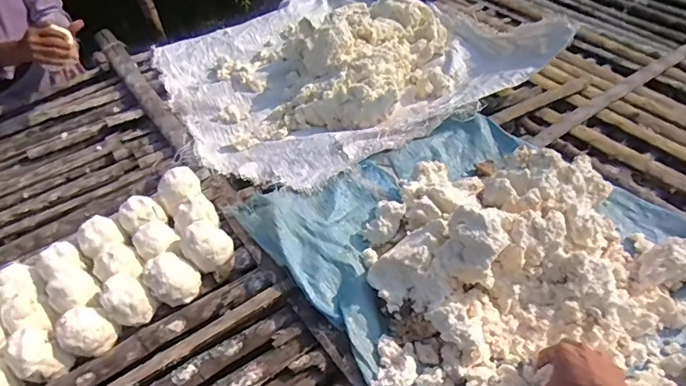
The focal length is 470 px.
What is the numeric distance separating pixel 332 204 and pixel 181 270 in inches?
12.70

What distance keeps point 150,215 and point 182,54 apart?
0.841 m

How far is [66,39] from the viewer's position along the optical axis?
4.153 ft

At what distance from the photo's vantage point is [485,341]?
70.3cm

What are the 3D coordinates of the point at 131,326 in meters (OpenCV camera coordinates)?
(-0.380, 0.240, 0.849)

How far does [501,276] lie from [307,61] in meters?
0.878

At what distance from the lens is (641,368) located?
2.196 ft

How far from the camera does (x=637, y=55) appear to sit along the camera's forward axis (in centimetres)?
136.2

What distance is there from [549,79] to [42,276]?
1286 mm

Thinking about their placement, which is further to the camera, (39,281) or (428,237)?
(39,281)

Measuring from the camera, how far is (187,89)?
4.632 ft

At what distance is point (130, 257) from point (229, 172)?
31.5cm

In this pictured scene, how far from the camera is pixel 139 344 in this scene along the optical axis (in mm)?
835

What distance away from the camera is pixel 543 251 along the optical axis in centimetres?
71.5

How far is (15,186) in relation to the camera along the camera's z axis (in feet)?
4.018

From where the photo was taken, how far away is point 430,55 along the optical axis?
141.8 cm

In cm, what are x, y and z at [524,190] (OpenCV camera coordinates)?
(31.4, -0.5, 81.5)

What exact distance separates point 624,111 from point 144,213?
1139 millimetres

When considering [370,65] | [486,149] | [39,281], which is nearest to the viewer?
[39,281]

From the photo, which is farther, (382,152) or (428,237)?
(382,152)

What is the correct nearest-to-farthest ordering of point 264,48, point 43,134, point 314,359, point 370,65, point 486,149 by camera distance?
point 314,359
point 486,149
point 370,65
point 43,134
point 264,48

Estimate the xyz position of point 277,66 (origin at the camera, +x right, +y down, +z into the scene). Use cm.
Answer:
(-20.7, -39.9, 149.0)
